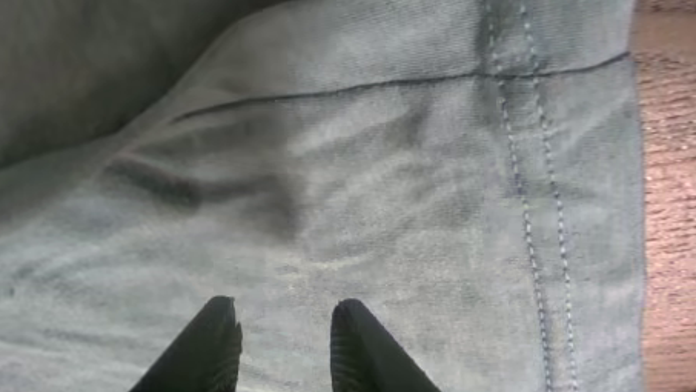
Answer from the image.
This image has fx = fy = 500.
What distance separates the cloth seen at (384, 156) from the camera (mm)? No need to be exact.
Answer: approximately 105 millimeters
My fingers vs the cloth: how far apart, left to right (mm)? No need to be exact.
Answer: 21 millimeters right
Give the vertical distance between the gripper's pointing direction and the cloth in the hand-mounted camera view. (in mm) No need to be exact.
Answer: 24 millimeters up
